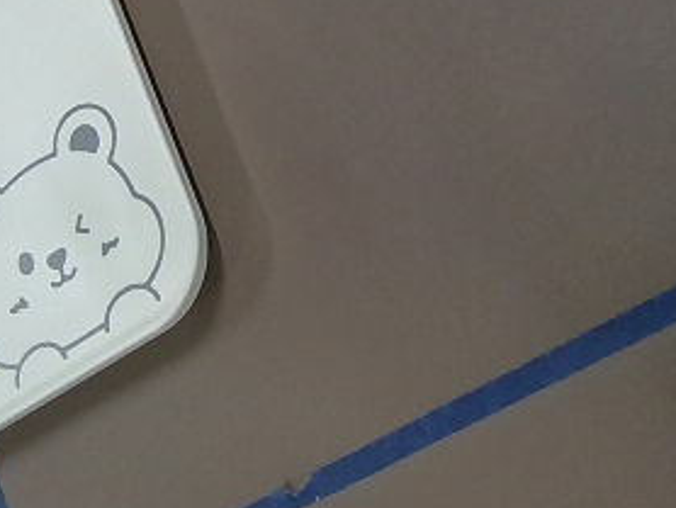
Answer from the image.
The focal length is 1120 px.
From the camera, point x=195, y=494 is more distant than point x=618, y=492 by 7 cm.
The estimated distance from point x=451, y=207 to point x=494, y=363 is 5 cm.
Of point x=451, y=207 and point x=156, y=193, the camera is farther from point x=156, y=193.
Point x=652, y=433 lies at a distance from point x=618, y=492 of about 2 cm.
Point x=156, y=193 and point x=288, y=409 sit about 10 cm from each other.
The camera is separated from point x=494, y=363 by 36 cm.
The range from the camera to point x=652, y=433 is 33 cm.
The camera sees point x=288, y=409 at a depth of 40 cm.
